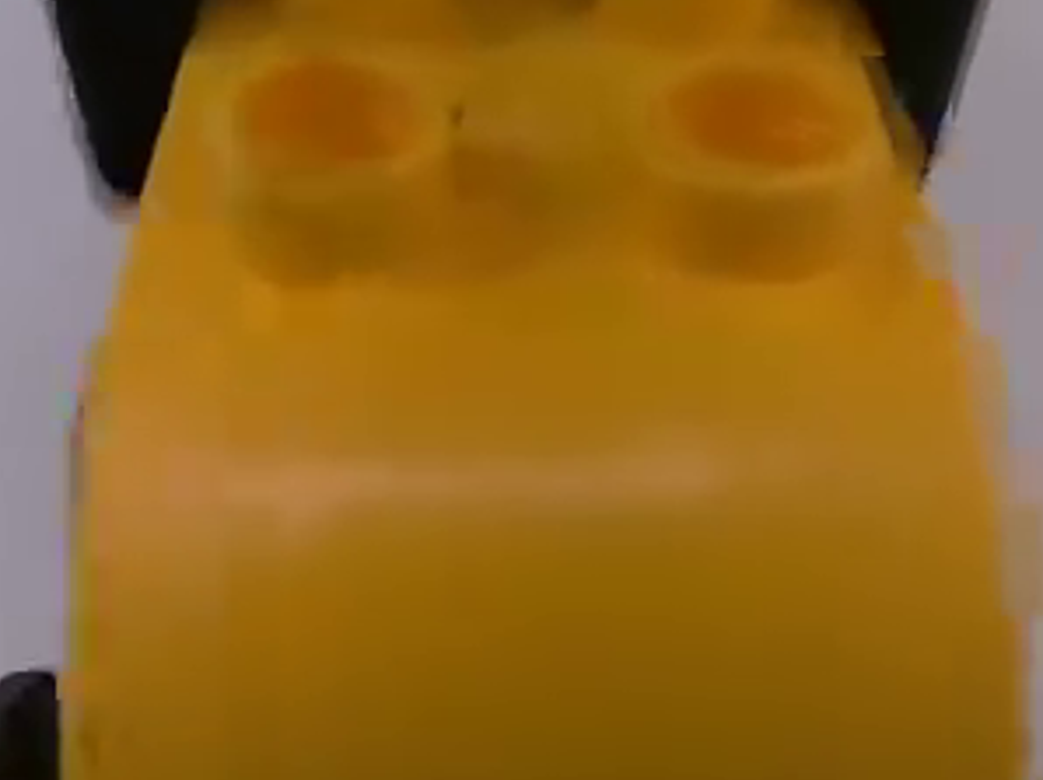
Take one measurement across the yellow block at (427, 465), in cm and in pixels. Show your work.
Actual span: about 3.4 cm
Opposite edges: (82, 465), (992, 465)
Apparent span = 992 - 82 = 910 px
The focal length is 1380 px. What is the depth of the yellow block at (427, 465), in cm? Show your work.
Distance = focal length * actual span / apparent span = 1380 * 3.4 / 910 = 5.2 cm
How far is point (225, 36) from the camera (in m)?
0.067
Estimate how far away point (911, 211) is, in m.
0.059
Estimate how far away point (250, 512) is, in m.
0.049
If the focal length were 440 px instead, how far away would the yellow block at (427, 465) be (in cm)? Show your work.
Distance = focal length * actual span / apparent span = 440 * 3.4 / 910 = 1.6 cm
